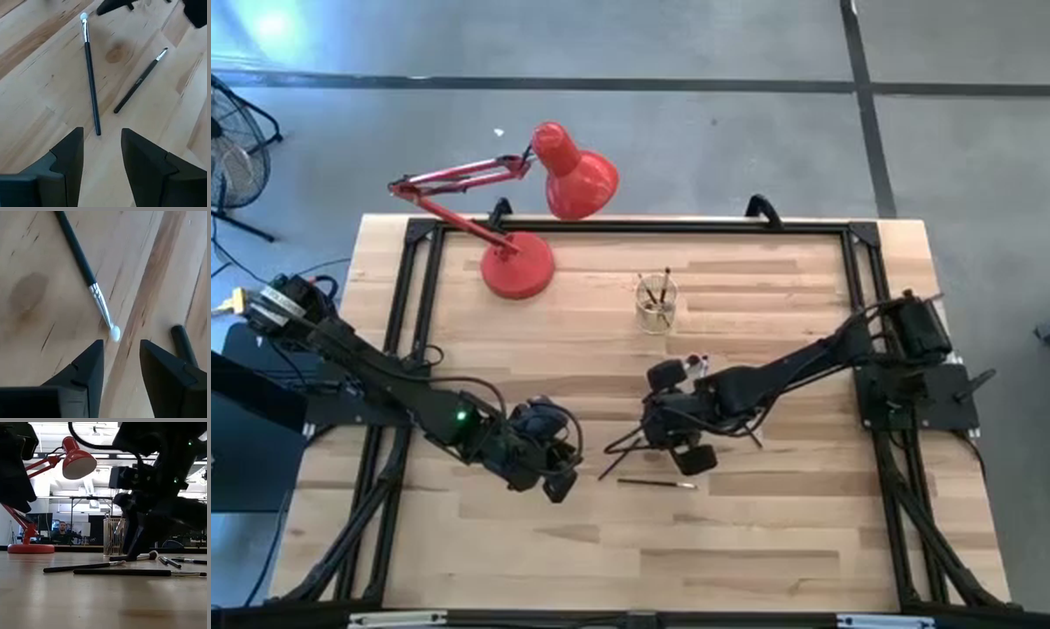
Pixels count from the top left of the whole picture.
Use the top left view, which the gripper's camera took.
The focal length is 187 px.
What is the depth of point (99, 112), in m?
0.20
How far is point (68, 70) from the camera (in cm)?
20.0
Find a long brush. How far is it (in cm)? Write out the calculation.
Pixel: (90, 75)
Edge pixels: (83, 12), (97, 135)
Size in pixels = sqrt((97 - 83)^2 + (135 - 12)^2) = 124 px
Physical size ≈ 14.6 cm
Distance = focal length * physical size / size in pixels = 187 * 14.6 / 124 = 22.0 cm
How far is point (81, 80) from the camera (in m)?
0.20
